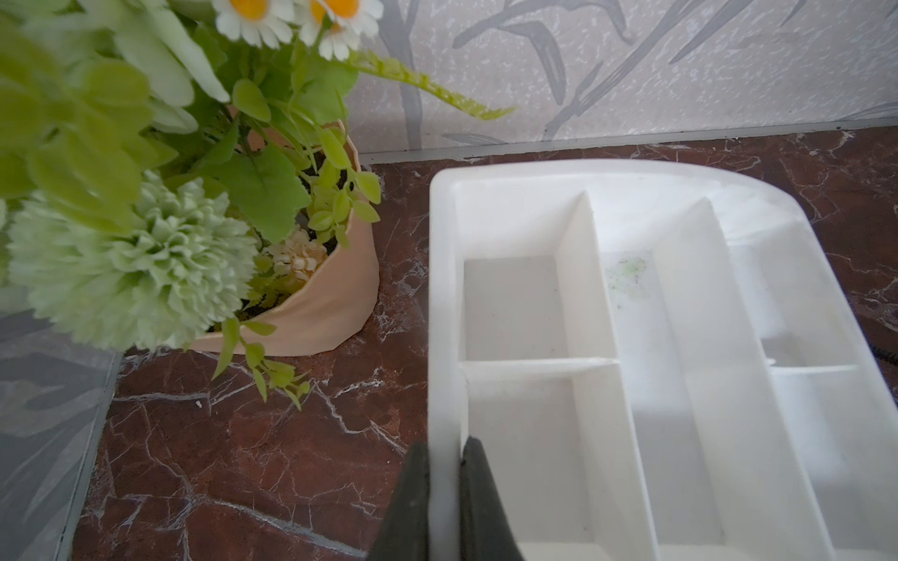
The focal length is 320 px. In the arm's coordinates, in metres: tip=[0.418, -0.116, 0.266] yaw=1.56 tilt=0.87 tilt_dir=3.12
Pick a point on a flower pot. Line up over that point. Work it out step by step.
Flower pot: at (322, 314)
Spot straight below the gripper: (447, 456)
Offset right in the image ~ -0.092 m
Offset up in the image ~ 0.078 m
Image right, in the arm's axes = (cos(yaw), sin(yaw)) = (cos(1.56), sin(1.56)) = (0.011, 1.000)
Image up, in the arm's axes = (-sin(yaw), cos(yaw)) = (-1.000, 0.011)
Move = offset right * image right + offset up * image up = -0.092 * (0.011, 1.000) + 0.078 * (-1.000, 0.011) = (-0.079, -0.091) m
Goal = tip + move = (0.418, -0.116) + (-0.079, -0.091) = (0.339, -0.207) m
Distance to move = sqrt((-0.079)**2 + (-0.091)**2) = 0.121 m
Lined up to begin with (within 0.02 m)? 0.121 >= 0.02, so no
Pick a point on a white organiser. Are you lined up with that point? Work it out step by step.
White organiser: at (653, 365)
Spot straight below the gripper: (447, 456)
Offset right in the image ~ 0.109 m
Offset up in the image ~ 0.033 m
Image right, in the arm's axes = (cos(yaw), sin(yaw)) = (cos(1.56), sin(1.56)) = (0.011, 1.000)
Image up, in the arm's axes = (-sin(yaw), cos(yaw)) = (-1.000, 0.011)
Move = offset right * image right + offset up * image up = 0.109 * (0.011, 1.000) + 0.033 * (-1.000, 0.011) = (-0.032, 0.109) m
Goal = tip + move = (0.418, -0.116) + (-0.032, 0.109) = (0.386, -0.007) m
Distance to move = sqrt((-0.032)**2 + 0.109**2) = 0.114 m
Lined up (within 0.02 m)? 0.114 >= 0.02, so no
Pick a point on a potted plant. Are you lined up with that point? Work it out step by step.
Potted plant: at (188, 213)
Spot straight below the gripper: (447, 456)
Offset right in the image ~ -0.087 m
Offset up in the image ~ 0.070 m
Image right, in the arm's axes = (cos(yaw), sin(yaw)) = (cos(1.56), sin(1.56)) = (0.011, 1.000)
Image up, in the arm's axes = (-sin(yaw), cos(yaw)) = (-1.000, 0.011)
Move = offset right * image right + offset up * image up = -0.087 * (0.011, 1.000) + 0.070 * (-1.000, 0.011) = (-0.071, -0.086) m
Goal = tip + move = (0.418, -0.116) + (-0.071, -0.086) = (0.347, -0.202) m
Distance to move = sqrt((-0.071)**2 + (-0.086)**2) = 0.112 m
Lined up (within 0.02 m)? 0.112 >= 0.02, so no
